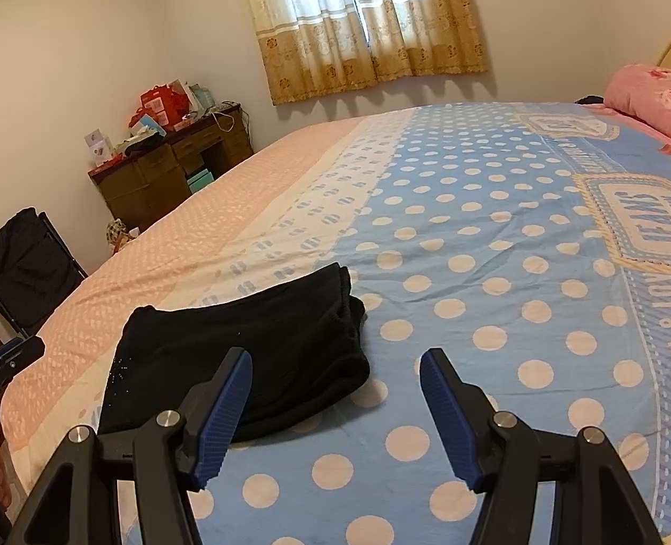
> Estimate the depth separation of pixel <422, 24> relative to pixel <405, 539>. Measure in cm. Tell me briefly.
Around 138.2 cm deeper.
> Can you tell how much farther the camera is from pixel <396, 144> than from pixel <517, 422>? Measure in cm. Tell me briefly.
Estimated 74.2 cm.
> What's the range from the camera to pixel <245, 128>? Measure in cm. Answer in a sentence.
That's 241.0 cm.
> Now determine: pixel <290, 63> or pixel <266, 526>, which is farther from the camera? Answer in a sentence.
My answer is pixel <290, 63>.
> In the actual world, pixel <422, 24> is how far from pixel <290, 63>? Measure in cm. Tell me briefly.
96.2 cm
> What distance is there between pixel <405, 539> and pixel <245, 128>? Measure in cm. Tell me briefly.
Approximately 273.8 cm.
